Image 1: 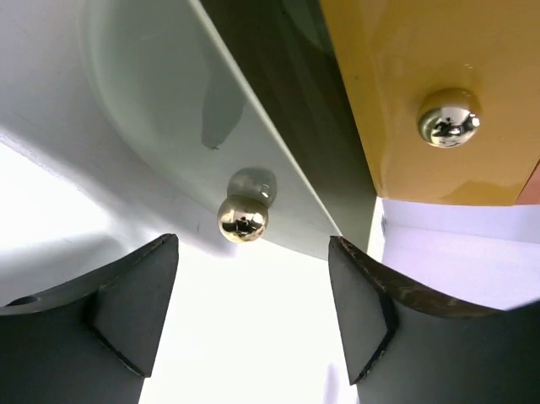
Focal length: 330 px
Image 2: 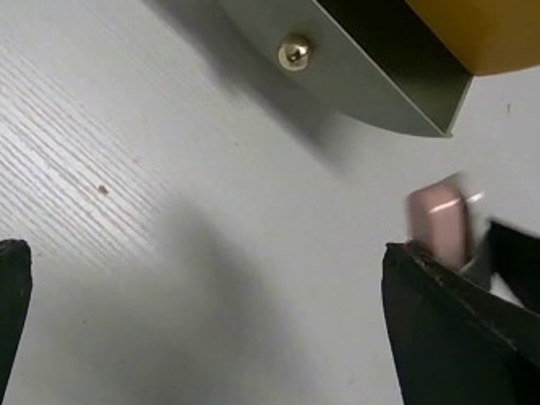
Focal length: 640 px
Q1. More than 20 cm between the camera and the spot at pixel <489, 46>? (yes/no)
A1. Yes.

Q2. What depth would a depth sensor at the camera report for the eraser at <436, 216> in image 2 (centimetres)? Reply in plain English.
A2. The camera is 29.4 cm from the eraser at <436, 216> in image 2.

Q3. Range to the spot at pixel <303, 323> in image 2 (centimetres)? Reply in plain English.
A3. It's about 46.2 cm away.

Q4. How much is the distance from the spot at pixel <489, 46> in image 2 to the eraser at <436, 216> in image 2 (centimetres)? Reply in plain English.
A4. It comes to 16.4 cm.

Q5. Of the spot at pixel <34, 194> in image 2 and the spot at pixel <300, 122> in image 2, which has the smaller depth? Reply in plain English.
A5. Closer: the spot at pixel <34, 194> in image 2

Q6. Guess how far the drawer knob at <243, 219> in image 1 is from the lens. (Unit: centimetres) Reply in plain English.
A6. Approximately 14.5 cm.

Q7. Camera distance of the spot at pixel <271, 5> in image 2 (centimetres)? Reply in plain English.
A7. Looks like 38.1 cm.

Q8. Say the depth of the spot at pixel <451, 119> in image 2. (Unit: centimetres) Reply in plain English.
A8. That's 42.0 cm.

